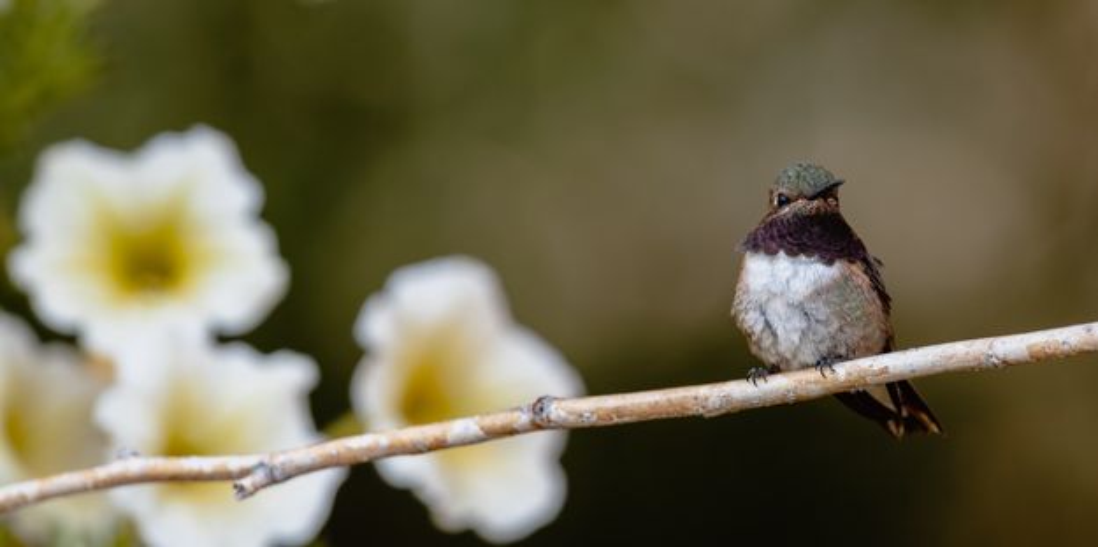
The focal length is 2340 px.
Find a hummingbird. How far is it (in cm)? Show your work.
Pixel: (821, 296)
Edge pixels: (772, 187), (895, 437)
Size in the image = sqrt((895 - 772)^2 + (437 - 187)^2) = 279 px
Physical size ≈ 4.7 cm
Depth = focal length * physical size / size in the image = 2340 * 4.7 / 279 = 39.4 cm
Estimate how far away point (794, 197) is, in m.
0.378
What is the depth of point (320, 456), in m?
0.442
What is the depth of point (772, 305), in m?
0.399
